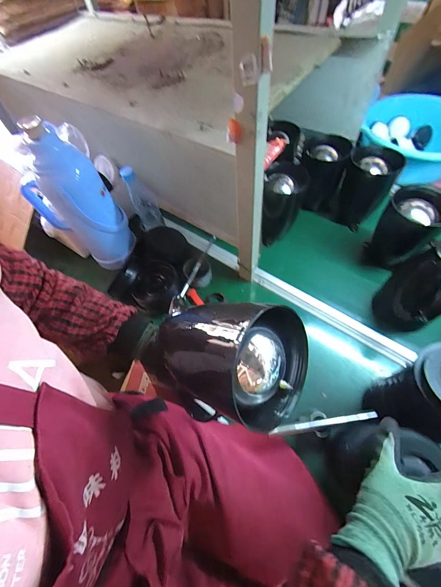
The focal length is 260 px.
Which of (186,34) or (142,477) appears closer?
(142,477)

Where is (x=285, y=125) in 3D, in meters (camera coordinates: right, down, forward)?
(0.166, -0.431, 0.658)

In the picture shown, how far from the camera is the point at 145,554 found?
0.348m

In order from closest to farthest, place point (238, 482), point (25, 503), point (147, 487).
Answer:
point (25, 503) → point (147, 487) → point (238, 482)

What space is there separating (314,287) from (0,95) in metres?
1.072

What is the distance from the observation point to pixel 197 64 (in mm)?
567

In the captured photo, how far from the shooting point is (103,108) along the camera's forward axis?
1.866 ft

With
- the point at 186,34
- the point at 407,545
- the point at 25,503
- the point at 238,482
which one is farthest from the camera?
the point at 186,34

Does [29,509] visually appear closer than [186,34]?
Yes

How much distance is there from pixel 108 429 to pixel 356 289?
609 millimetres

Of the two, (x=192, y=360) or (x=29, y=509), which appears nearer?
(x=29, y=509)

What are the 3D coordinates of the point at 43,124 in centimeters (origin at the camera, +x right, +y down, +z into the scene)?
(-32.3, -30.8, 46.8)

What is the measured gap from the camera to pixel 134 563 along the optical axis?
33.5cm

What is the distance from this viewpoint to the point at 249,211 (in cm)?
54.4

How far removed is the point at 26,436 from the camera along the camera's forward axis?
18.5 cm

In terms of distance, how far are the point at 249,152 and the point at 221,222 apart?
26.2 cm

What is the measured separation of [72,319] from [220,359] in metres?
0.242

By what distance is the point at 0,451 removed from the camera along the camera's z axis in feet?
0.557

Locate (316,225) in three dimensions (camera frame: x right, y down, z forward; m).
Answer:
(0.286, -0.201, 0.762)

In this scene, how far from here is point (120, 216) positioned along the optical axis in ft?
2.160

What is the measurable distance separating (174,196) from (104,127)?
0.217 m

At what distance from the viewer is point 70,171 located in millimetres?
530

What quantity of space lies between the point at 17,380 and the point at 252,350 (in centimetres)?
21.9
